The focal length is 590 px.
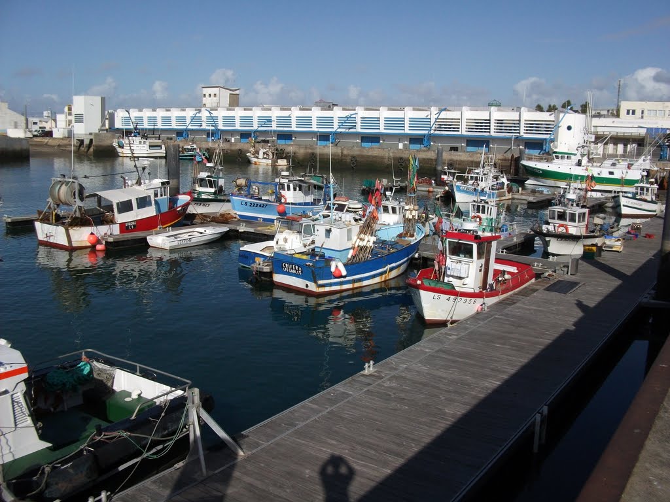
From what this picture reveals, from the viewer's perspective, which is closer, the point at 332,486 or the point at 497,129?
the point at 332,486

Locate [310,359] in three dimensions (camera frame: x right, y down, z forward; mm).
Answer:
(-666, 2941, 16094)

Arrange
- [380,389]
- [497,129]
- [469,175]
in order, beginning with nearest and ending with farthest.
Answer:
[380,389]
[469,175]
[497,129]

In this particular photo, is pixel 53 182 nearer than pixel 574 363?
No

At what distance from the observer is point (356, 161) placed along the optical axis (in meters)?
76.1

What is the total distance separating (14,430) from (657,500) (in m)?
8.57

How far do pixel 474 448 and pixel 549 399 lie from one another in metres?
2.47

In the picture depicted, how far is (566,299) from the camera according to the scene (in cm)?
1770

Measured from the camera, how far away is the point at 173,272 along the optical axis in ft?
80.9

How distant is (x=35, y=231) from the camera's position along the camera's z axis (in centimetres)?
3144

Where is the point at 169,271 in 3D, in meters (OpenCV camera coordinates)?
(-6.93, 0.87, 24.88)

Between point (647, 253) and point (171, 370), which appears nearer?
point (171, 370)

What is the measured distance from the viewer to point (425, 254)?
26.2 m

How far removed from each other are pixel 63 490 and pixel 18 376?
180cm

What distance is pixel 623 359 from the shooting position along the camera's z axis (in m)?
16.6

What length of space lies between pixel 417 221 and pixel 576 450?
63.2 feet

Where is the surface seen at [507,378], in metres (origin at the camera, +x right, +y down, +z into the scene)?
(3.39, 2.51, 11.64)

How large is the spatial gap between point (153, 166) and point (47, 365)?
62582mm

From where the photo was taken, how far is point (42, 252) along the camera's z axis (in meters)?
27.3

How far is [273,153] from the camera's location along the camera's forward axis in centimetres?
7862

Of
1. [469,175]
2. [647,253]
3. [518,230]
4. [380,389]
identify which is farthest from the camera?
[469,175]

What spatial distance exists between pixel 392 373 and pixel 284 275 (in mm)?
10711

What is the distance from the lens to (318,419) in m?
9.81
